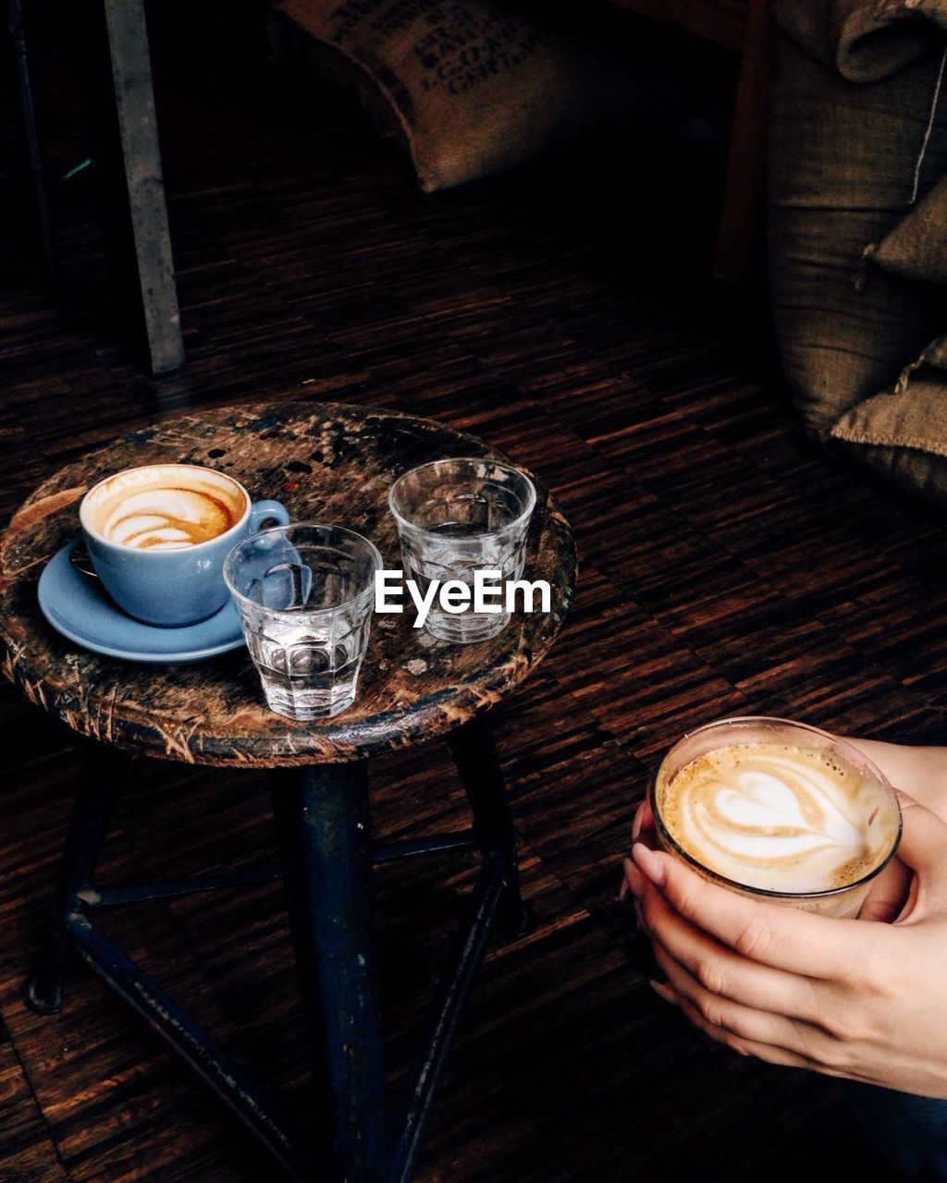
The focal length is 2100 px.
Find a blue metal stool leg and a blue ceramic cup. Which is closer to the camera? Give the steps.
Blue metal stool leg: at (76, 867), depth ≈ 156.9 cm
Blue ceramic cup: at (169, 537), depth ≈ 130.1 cm
Compare the depths: 130.1 < 156.9
Answer: blue ceramic cup
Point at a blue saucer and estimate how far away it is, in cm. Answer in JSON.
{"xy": [118, 628], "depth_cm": 128.4}
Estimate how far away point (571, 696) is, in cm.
202.4
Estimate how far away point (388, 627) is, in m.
1.316
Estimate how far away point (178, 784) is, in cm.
190.8
